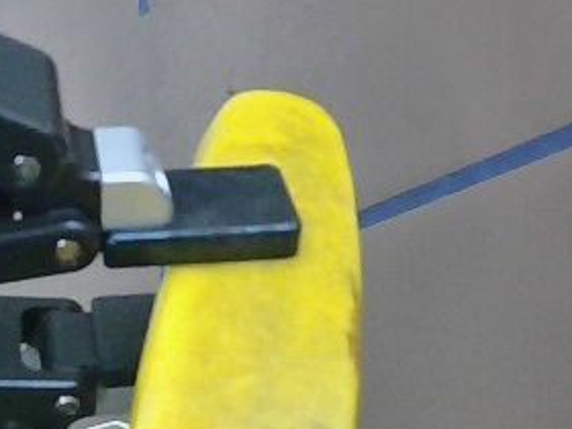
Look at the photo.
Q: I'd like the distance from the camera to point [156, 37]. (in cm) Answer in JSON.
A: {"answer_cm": 64.1}
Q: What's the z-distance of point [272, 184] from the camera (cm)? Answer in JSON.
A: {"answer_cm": 17.2}
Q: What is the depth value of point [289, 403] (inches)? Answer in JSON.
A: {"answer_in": 5.8}
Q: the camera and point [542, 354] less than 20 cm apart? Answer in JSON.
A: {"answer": false}
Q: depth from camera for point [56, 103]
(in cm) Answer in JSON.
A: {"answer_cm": 14.3}
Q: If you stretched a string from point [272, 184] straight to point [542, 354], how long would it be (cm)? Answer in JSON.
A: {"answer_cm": 26.3}
